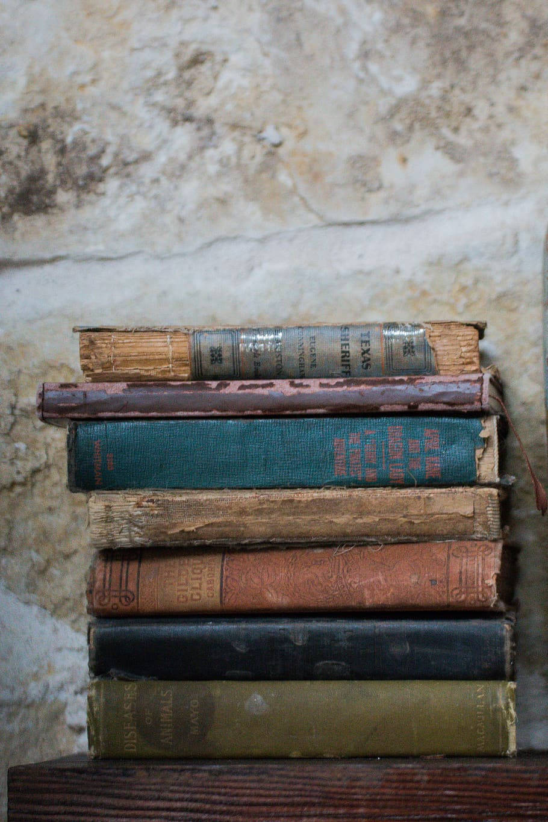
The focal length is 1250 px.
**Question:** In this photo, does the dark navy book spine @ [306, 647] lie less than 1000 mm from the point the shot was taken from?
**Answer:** Yes.

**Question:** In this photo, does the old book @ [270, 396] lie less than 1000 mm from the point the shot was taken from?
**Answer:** Yes.

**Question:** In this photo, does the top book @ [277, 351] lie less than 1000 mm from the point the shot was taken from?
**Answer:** Yes.

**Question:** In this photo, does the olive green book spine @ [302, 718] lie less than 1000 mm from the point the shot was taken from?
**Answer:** Yes.

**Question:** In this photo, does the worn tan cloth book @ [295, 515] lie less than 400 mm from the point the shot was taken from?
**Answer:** No.

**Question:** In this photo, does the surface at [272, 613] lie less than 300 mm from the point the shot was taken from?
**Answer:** No.

